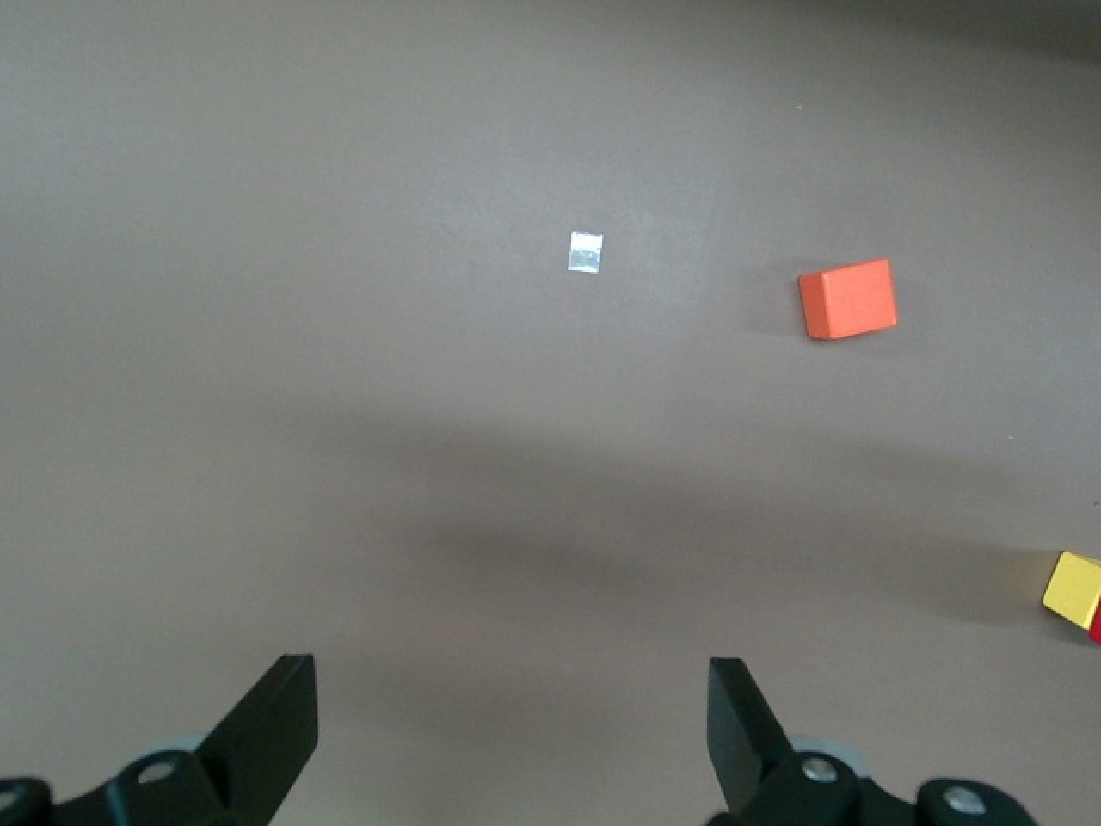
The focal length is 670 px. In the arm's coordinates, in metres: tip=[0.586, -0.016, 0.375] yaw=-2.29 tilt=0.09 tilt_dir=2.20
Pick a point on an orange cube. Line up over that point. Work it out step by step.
Orange cube: at (847, 300)
Spot straight below the gripper: (552, 416)
Gap right in the picture ≈ 0.216 m
Gap up in the picture ≈ 0.089 m
Picture right, in the arm's axes = (cos(yaw), sin(yaw)) = (cos(-2.29), sin(-2.29)) = (-0.659, -0.752)
Picture up, in the arm's axes = (-sin(yaw), cos(yaw)) = (0.752, -0.659)
Move = gap right * picture right + gap up * picture up = 0.216 * (-0.659, -0.752) + 0.089 * (0.752, -0.659) = (-0.075, -0.221) m
Target = tip + move = (0.586, -0.016) + (-0.075, -0.221) = (0.511, -0.237) m
Distance to move = sqrt((-0.075)^2 + (-0.221)^2) = 0.233 m
Lined up before moving (within 0.02 m)? 0.233 >= 0.02, so no
